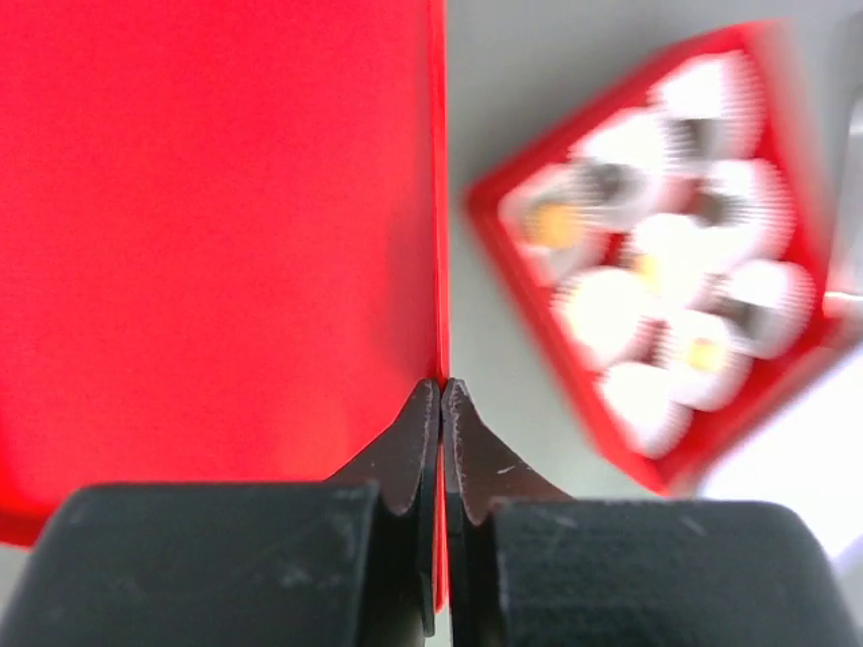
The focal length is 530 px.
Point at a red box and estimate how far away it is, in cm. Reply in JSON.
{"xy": [774, 378], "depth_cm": 39.7}
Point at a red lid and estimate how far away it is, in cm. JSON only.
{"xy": [223, 262], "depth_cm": 15.6}
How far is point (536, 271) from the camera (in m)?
0.30
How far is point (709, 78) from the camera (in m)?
0.35
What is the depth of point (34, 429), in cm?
17.2
